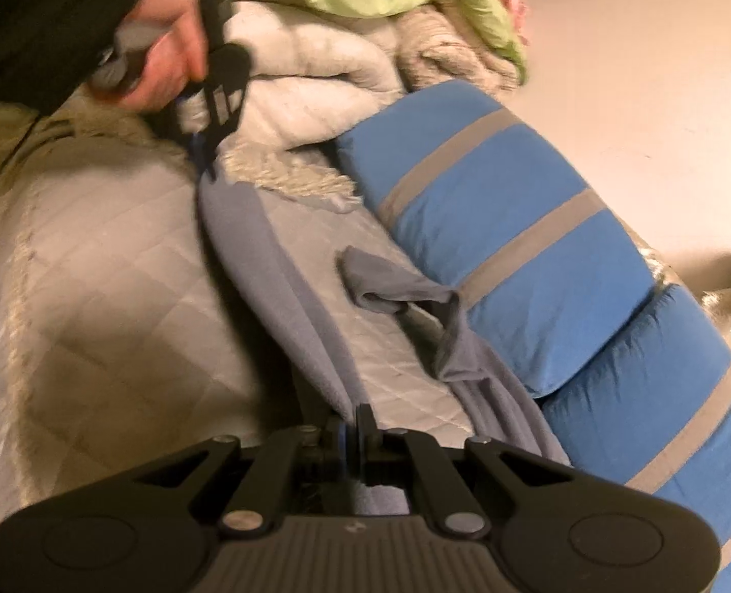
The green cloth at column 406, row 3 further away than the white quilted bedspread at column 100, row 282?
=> yes
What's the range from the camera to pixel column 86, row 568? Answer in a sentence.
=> The distance between the lens and pixel column 86, row 568 is 32 mm.
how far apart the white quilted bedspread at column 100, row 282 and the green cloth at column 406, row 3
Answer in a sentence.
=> Measured point to point, the white quilted bedspread at column 100, row 282 and the green cloth at column 406, row 3 are 630 mm apart.
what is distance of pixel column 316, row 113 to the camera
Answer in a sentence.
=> From where the picture was taken, pixel column 316, row 113 is about 585 mm away.
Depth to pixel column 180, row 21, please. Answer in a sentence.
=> Seen from the camera, pixel column 180, row 21 lies at a depth of 206 mm.
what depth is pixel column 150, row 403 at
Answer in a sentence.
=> The distance between the lens and pixel column 150, row 403 is 165 mm.
